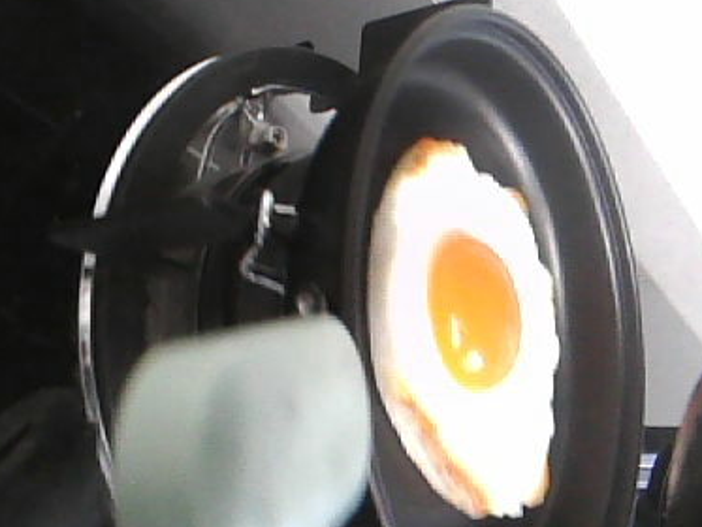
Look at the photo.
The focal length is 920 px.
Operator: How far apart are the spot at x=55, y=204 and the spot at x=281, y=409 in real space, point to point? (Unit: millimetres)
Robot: Around 134 millimetres.
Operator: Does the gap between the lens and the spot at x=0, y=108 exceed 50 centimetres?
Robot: no
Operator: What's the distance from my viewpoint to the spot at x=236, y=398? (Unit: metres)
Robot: The camera is 0.10 metres from the spot at x=236, y=398.
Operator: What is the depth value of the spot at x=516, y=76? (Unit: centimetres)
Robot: 26 centimetres or so.
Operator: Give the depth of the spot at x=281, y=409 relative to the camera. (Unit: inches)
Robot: 5 inches or so.
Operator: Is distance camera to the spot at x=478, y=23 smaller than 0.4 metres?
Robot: yes
